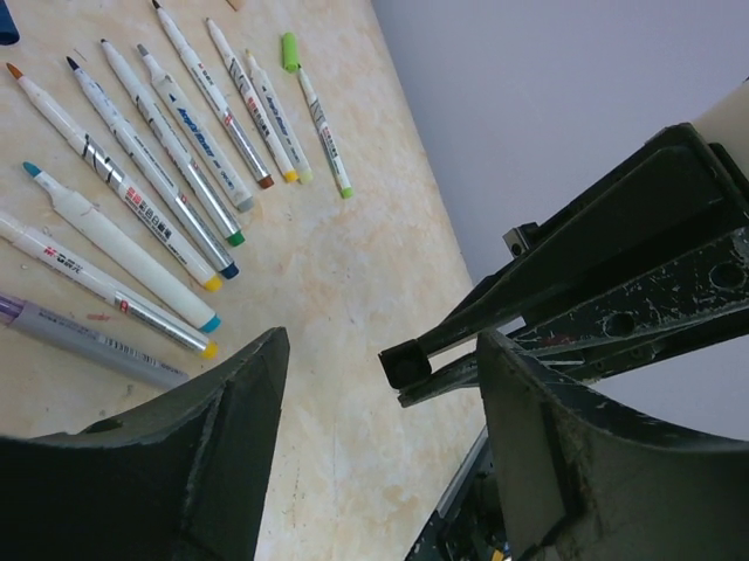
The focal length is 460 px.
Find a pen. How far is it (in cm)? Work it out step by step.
Location: (25, 316)
Opposite edges: (85, 357), (96, 331)
Apparent size = √((96 − 85)² + (357 − 331)²) = 28 px
Real size ≈ 1.1 cm
Distance from the camera = focal length × real size ÷ apparent size = 460 × 1.1 ÷ 28 = 18.1 cm
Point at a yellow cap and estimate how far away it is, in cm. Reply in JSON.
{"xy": [214, 283], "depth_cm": 25.4}
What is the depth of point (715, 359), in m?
0.61
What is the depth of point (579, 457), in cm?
7.0
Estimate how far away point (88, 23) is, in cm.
24.4
